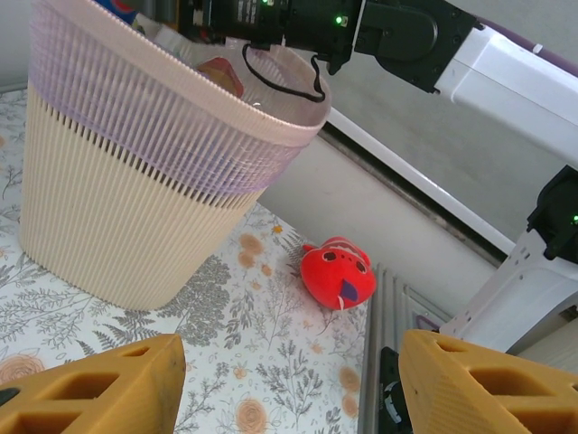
The point at <18, 165> — depth in cm? Answer in JSON.
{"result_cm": 46.8}
How far back from the lens is the point at <156, 185> in cm? Answer in JSON.
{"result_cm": 29.5}
Depth of the point at <546, 110> from the viewer in cm? Answer in JSON.
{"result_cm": 27.7}
From the camera, how far is the point at <511, 122> in cm? Answer in JSON.
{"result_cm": 28.6}
I'd like to know which is nearer the camera: the point at <135, 208> or the point at <136, 54>. Answer in JSON.
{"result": "point at <136, 54>"}
From this vantage point, how far off is the point at <126, 390> in cm? Answer in JSON.
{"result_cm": 6.4}
